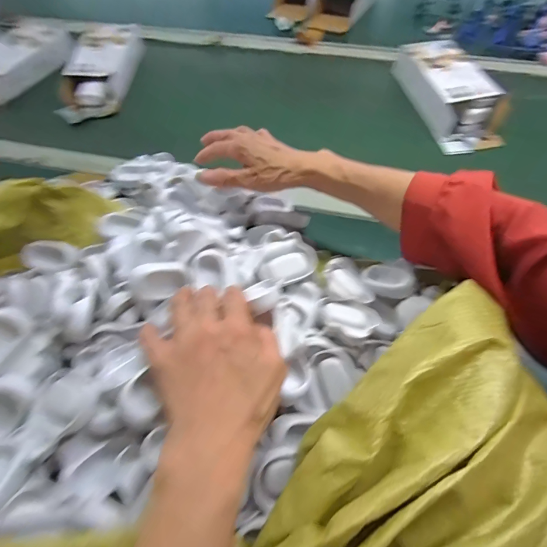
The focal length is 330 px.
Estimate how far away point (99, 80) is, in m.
0.648
